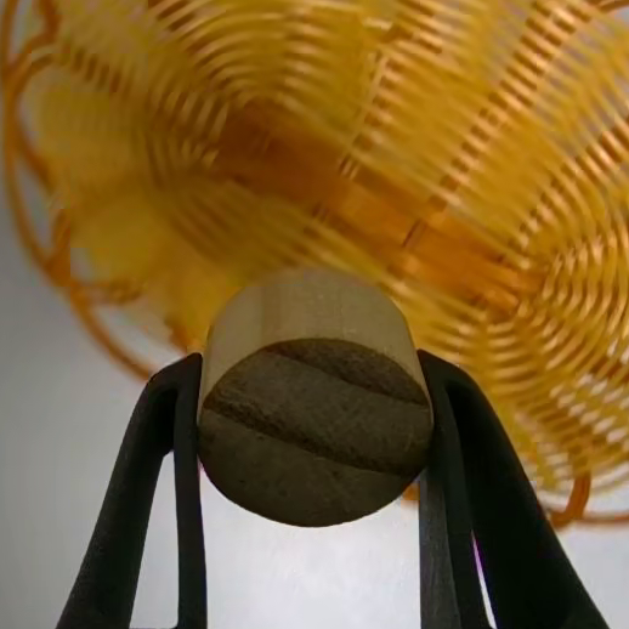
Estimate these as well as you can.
Is the yellow basket at x=615, y=281 nearer the camera than the wood block at x=315, y=430, or is it the reverse?
the wood block
Based on this photo, what's the distance between the yellow basket at x=615, y=281 and the wood block at x=315, y=430, in metres?
roughly 0.118 m
How wide is the wood block at x=315, y=430, so I know how far to open the claw, in metres?
roughly 0.028 m
